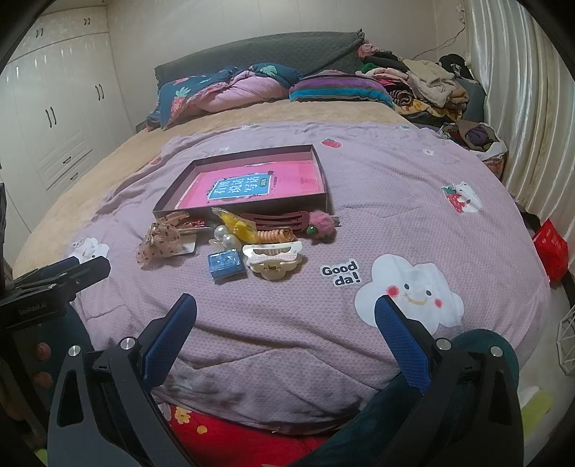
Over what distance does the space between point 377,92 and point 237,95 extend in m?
0.874

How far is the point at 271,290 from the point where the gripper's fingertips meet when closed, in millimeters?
134

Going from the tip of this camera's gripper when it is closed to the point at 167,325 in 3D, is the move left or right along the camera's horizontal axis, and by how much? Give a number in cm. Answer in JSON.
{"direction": "left", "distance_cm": 5.2}

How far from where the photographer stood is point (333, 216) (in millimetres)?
336

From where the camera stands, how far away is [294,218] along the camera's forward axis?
0.324 m

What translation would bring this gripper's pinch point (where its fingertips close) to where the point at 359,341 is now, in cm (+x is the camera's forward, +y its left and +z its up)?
(7.8, -7.7, -7.5)

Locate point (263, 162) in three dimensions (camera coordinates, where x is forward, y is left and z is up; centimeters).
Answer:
(51.1, 5.5, 17.7)

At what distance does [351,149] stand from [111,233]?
61.3 centimetres

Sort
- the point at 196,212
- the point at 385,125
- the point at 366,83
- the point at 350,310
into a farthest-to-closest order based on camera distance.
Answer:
1. the point at 366,83
2. the point at 385,125
3. the point at 196,212
4. the point at 350,310

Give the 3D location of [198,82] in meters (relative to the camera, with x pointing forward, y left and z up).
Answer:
(1.139, 0.590, 1.039)

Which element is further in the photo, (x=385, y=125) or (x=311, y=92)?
(x=311, y=92)

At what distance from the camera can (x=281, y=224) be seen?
1.068 ft

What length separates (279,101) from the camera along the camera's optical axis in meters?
1.241

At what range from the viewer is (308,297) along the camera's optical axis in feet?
0.815

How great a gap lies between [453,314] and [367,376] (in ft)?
0.431

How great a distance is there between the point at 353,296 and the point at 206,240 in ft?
0.763

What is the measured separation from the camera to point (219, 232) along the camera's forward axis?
30.3 cm

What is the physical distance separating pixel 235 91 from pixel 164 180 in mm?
1036

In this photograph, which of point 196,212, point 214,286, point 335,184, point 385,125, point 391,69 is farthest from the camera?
point 391,69

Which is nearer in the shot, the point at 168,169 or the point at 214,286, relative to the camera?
the point at 214,286

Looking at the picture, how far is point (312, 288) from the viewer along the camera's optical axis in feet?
0.838

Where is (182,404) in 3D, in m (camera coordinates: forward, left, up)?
(0.237, 0.160, -0.260)

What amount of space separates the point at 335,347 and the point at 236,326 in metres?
0.111

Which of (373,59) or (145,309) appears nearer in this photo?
(145,309)

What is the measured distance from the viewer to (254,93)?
1205 mm

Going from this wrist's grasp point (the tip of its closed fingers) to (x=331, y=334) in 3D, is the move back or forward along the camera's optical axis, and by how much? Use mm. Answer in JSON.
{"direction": "forward", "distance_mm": 86}

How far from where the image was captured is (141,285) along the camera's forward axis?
0.903 feet
